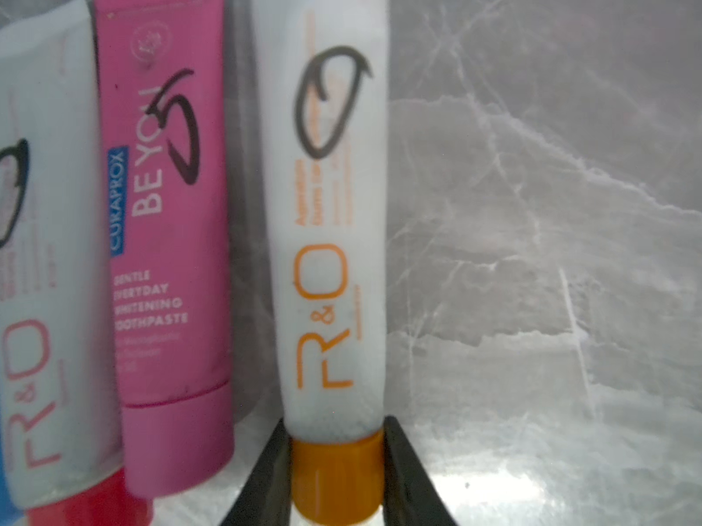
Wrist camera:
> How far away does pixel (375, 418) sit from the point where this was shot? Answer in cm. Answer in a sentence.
Seen from the camera, pixel (375, 418) lies at a depth of 8.0cm.
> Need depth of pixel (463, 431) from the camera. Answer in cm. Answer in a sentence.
The depth of pixel (463, 431) is 10.4cm.
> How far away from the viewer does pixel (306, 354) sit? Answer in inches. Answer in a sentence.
From where the picture was taken, pixel (306, 354) is about 3.0in away.
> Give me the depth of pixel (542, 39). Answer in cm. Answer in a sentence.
Pixel (542, 39) has a depth from the camera of 10.8cm.
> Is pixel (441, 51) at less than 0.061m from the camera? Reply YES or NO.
NO
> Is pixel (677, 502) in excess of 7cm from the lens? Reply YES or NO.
YES
